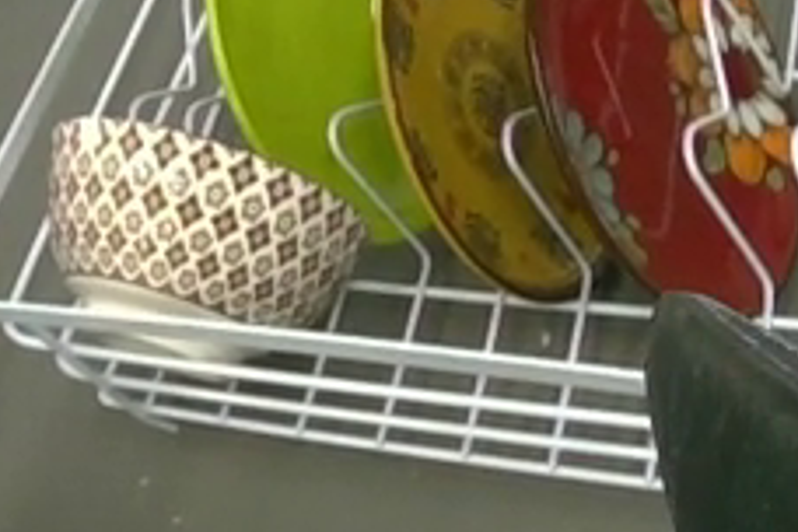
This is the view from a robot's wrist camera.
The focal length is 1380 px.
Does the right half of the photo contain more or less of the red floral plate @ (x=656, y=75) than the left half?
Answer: More
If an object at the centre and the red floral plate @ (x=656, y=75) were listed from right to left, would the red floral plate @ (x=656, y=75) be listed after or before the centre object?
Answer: Before
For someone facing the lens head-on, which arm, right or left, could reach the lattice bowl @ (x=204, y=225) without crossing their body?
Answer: Right
